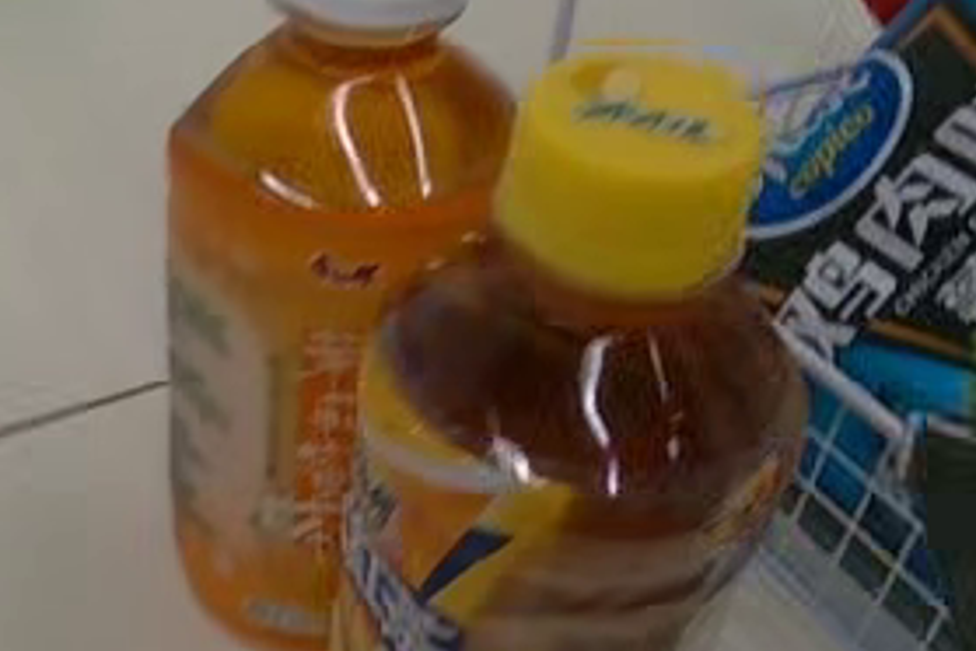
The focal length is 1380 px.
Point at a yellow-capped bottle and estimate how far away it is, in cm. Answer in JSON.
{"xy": [557, 502], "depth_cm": 17.5}
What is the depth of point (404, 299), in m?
0.20
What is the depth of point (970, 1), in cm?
29.0
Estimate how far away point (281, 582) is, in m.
0.27
